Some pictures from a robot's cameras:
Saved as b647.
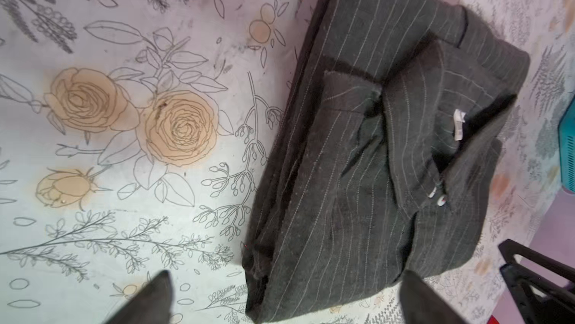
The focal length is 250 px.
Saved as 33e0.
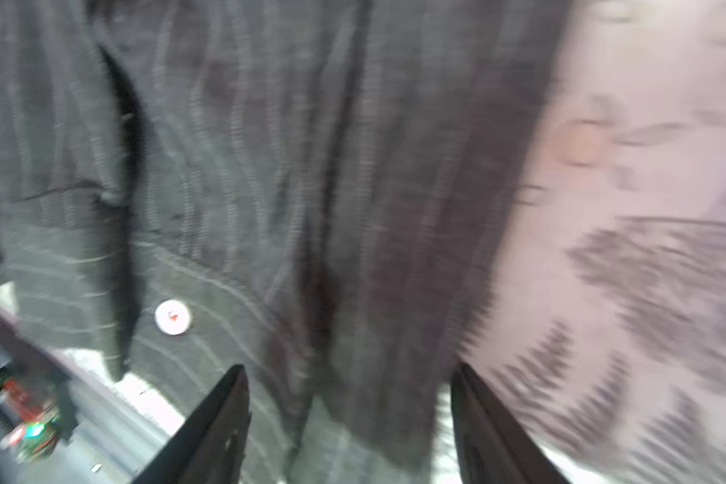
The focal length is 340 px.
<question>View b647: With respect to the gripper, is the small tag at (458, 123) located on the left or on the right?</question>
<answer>Right.</answer>
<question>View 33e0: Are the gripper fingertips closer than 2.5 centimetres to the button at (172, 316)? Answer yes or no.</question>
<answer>no</answer>
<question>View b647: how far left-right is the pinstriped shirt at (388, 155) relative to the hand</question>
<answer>About 7.1 centimetres to the right.</answer>
